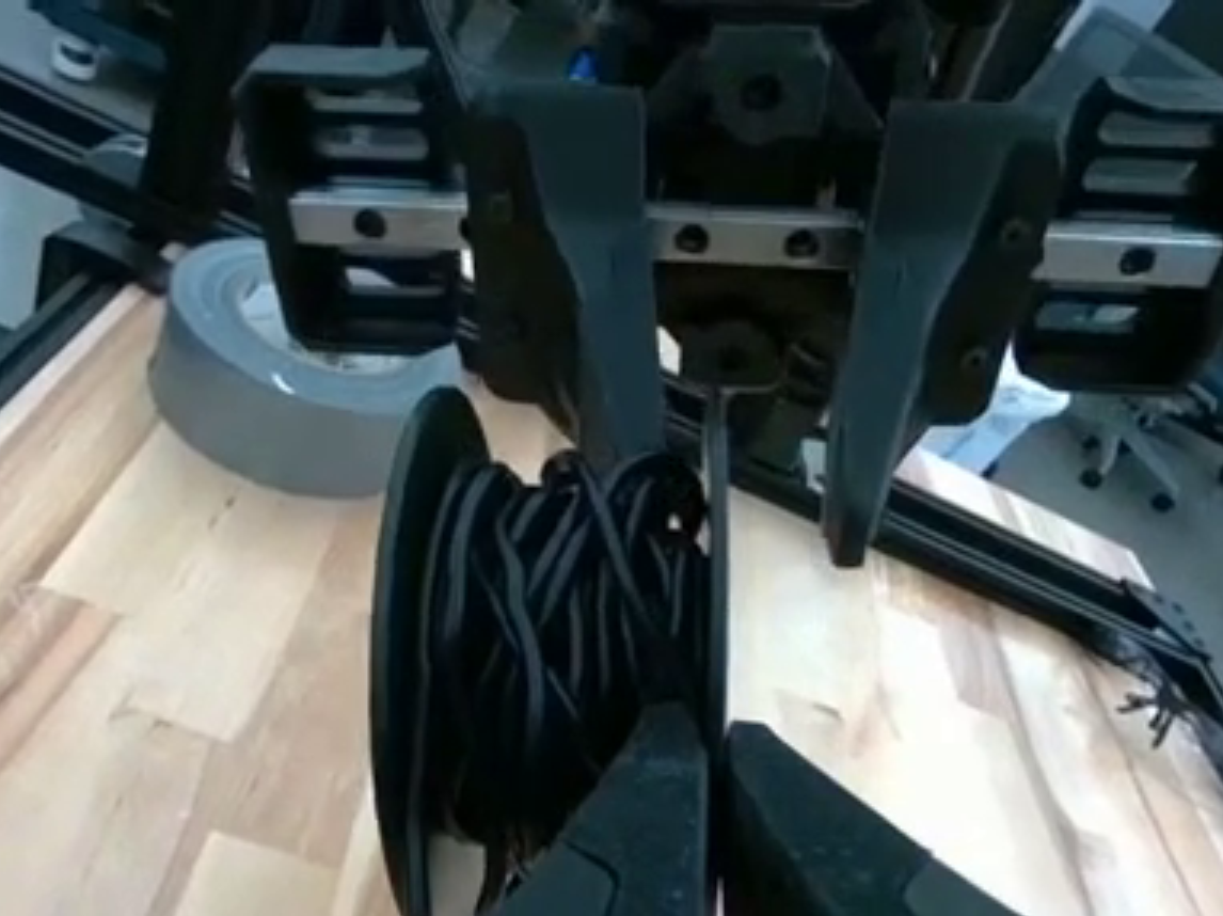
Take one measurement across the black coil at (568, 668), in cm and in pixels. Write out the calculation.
Real span ~ 3.1 cm
Edges: (425, 665), (701, 671)
Apparent span = sqrt((701 - 425)**2 + (671 - 665)**2) = 276 px
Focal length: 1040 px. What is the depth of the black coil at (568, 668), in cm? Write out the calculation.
Depth = focal length * real span / apparent span = 1040 * 3.1 / 276 = 11.7 cm
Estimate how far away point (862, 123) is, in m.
0.18
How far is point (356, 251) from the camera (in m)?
0.20
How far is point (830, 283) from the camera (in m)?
0.20
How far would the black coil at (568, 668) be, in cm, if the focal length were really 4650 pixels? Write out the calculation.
Depth = focal length * real span / apparent span = 4650 * 3.1 / 276 = 52.2 cm
